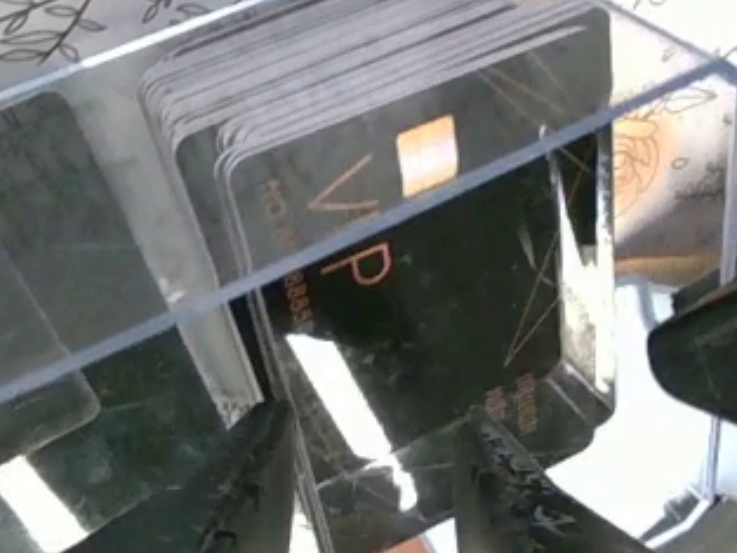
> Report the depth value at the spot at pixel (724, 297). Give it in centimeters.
13.5
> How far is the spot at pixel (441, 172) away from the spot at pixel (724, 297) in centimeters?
4.4
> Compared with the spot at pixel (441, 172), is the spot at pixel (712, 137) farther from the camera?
Yes.
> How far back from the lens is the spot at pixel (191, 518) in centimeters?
9.7
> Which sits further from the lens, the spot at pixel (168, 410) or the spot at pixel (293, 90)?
spot at pixel (168, 410)
